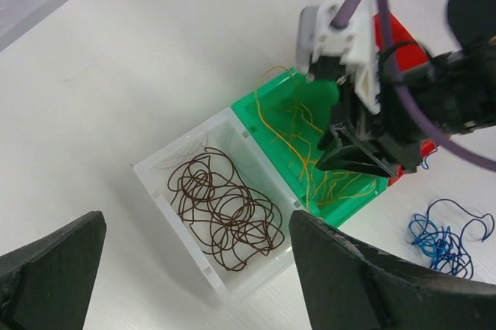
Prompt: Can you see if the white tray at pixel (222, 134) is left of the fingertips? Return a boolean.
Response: false

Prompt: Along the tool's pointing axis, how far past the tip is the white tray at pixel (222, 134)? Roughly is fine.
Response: Something like 19 cm.

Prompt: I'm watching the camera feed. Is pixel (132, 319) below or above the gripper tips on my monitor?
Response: In the photo, pixel (132, 319) is below the gripper tips.

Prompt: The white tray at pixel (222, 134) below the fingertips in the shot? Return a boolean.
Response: False.

